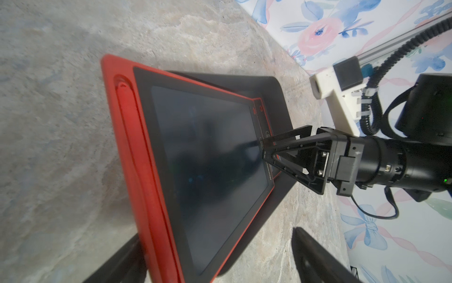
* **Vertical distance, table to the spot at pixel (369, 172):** 0.144 m
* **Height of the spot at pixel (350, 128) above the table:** 0.137 m
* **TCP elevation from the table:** 0.089 m
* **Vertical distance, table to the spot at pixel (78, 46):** 0.000 m
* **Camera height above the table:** 0.166 m
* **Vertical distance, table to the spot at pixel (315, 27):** 0.078 m
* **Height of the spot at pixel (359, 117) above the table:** 0.146 m
